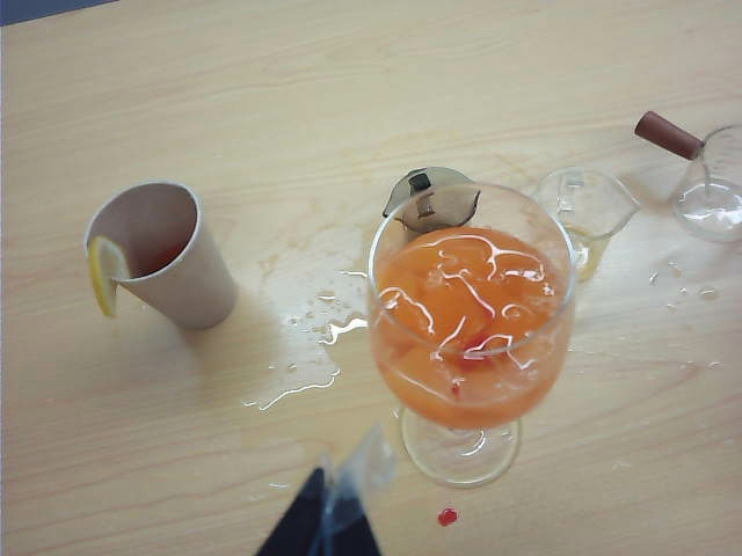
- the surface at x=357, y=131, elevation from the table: 0.0 centimeters.
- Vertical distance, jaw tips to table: 24.3 centimeters.
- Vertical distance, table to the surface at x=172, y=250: 3.8 centimeters.
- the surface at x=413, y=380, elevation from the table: 16.5 centimeters.
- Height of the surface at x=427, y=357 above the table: 17.3 centimeters.
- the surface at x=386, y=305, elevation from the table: 16.8 centimeters.
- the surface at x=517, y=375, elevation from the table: 16.6 centimeters.
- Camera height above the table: 34.2 centimeters.
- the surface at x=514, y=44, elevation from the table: 0.0 centimeters.
